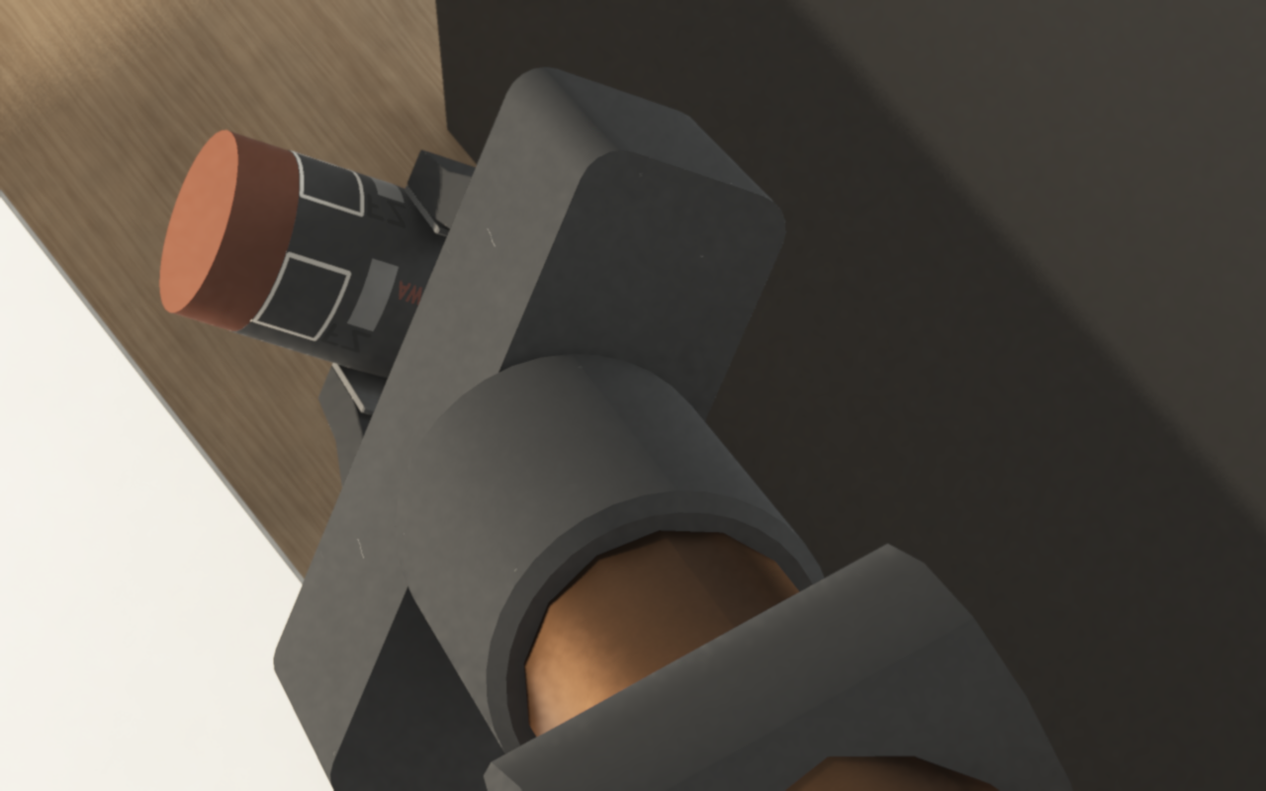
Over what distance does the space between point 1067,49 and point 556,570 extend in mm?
770

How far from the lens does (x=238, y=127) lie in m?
2.253

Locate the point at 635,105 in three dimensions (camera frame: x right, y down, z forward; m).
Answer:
(0.001, -0.060, 0.852)

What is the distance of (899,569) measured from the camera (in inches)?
27.19

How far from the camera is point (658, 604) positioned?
725 millimetres

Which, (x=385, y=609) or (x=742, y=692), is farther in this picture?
(x=385, y=609)

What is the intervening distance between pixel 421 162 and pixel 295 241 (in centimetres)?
3.8

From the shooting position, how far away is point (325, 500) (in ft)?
7.081

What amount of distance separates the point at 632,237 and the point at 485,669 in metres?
0.103

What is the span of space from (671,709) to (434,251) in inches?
10.55

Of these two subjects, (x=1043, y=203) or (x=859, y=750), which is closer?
(x=859, y=750)

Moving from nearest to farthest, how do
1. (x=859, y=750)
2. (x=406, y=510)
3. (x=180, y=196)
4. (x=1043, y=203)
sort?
(x=859, y=750) < (x=406, y=510) < (x=180, y=196) < (x=1043, y=203)

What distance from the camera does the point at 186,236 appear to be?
930mm

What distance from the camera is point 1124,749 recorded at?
1.885 m

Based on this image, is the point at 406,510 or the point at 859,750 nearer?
the point at 859,750

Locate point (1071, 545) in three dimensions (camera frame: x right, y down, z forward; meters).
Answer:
(0.190, 0.065, 1.784)

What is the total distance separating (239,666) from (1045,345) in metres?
0.521

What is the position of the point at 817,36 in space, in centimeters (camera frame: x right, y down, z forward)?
(7.5, -14.7, 168.6)

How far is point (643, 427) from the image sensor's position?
2.558ft

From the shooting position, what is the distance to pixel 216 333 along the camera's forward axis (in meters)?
2.200

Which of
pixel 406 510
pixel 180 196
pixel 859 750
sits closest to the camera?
pixel 859 750

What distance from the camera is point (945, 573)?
6.427ft
